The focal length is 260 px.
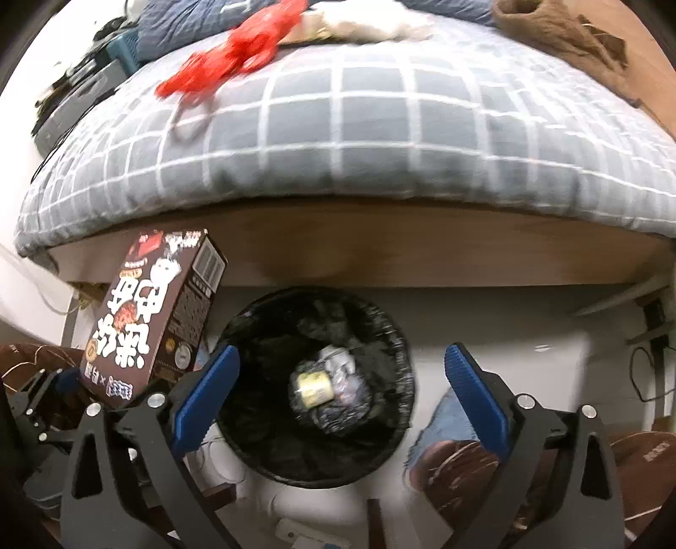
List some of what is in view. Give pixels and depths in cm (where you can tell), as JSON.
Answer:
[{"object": "snack box", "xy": [152, 317]}, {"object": "bin", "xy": [317, 392], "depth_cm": 46.9}]

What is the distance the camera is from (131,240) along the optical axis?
266mm

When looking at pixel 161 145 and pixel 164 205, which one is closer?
pixel 161 145

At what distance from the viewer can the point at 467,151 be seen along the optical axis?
0.145 metres

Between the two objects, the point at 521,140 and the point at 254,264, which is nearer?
the point at 521,140

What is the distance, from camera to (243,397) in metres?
0.360

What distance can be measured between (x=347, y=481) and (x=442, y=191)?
1.076 feet

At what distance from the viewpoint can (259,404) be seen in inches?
15.34

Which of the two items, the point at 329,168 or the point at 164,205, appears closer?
the point at 329,168

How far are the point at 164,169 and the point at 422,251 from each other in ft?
0.860

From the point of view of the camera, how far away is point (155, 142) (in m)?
0.158

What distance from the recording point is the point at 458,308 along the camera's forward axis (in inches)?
23.05

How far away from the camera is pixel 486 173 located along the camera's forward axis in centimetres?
15.2

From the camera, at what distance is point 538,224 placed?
0.684 ft

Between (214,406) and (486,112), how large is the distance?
0.229 m

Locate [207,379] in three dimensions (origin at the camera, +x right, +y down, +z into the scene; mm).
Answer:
(-51, 39, 81)

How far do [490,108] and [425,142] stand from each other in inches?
2.51

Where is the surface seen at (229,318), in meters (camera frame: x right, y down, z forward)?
(-0.295, 0.110, 0.618)
